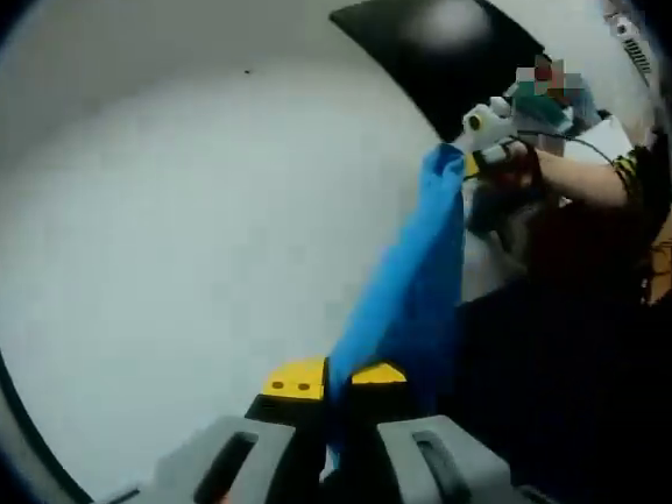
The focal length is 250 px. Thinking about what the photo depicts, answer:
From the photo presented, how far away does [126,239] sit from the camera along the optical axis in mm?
506

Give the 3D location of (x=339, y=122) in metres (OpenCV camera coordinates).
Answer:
(0.022, -0.685, 1.183)

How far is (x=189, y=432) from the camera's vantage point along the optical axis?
38.5 cm

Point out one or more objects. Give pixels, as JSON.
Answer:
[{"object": "cloth", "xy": [409, 293]}]

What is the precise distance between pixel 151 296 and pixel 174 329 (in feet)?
0.347

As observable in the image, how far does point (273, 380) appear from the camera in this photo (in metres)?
0.086

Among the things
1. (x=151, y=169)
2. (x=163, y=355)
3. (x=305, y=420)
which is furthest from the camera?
(x=151, y=169)

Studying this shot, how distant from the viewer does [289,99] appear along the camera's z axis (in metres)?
1.121

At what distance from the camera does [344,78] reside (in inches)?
57.08

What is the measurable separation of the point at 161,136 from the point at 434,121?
93.6 centimetres

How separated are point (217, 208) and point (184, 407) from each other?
57.4 centimetres

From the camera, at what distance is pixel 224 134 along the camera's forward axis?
0.833m

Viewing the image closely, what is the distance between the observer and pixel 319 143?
1033 mm

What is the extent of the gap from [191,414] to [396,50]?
900 millimetres

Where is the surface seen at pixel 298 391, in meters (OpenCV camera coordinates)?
(-0.013, 0.050, 0.078)

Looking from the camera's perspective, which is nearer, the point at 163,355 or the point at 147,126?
the point at 163,355

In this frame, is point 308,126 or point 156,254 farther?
point 308,126

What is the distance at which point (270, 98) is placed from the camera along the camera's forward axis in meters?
1.069
